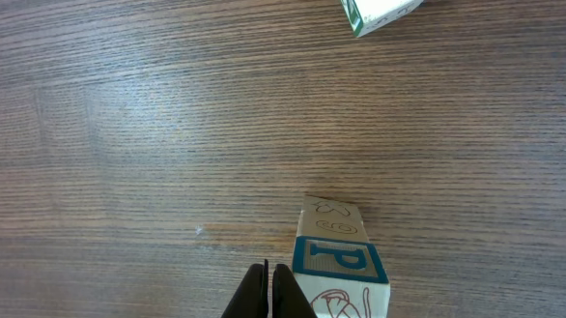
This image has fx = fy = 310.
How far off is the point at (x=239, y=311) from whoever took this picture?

63 millimeters or so.

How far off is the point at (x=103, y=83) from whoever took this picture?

186 millimeters or so.

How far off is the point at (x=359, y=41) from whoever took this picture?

166 millimeters or so.

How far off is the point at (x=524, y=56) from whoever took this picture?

158 millimeters or so.

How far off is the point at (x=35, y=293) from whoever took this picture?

216 millimeters or so.

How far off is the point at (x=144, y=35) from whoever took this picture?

179 millimeters or so.

